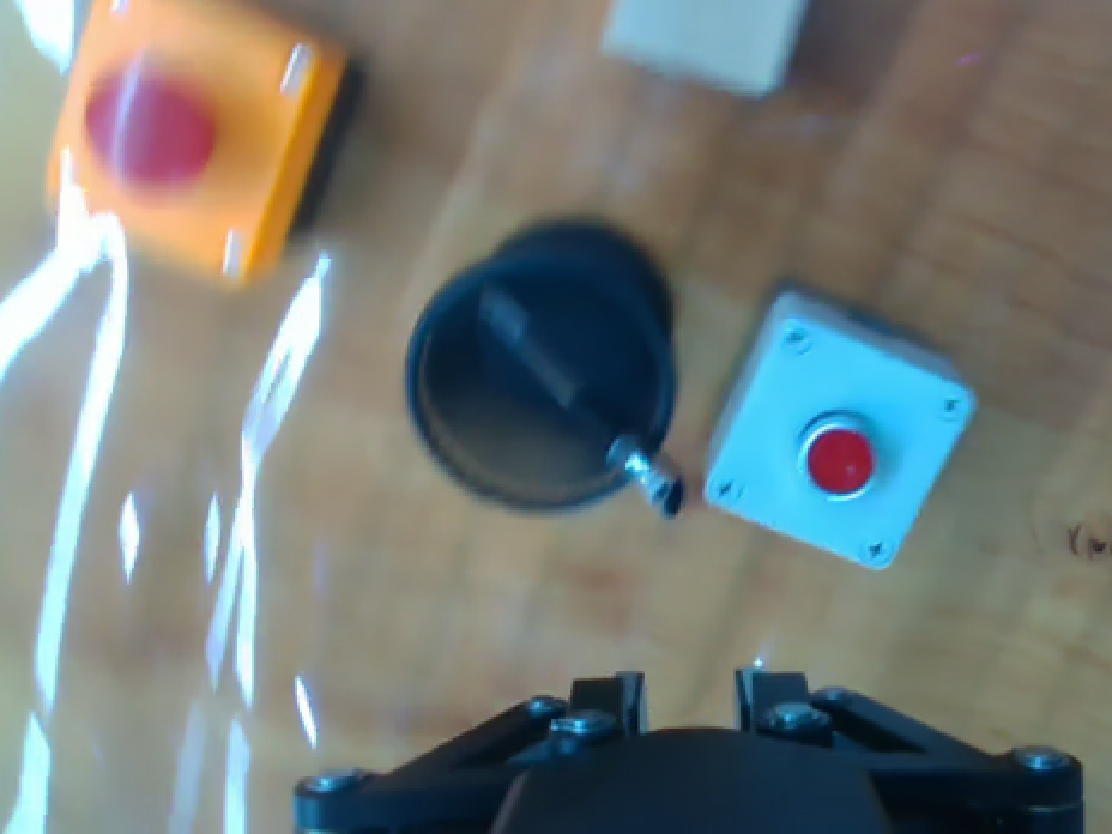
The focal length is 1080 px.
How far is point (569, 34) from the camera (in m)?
0.413
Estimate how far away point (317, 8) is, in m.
0.409
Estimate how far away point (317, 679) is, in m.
0.493
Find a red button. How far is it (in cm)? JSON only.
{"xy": [842, 461], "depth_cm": 36.6}
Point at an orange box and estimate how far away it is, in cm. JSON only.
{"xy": [171, 32], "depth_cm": 35.0}
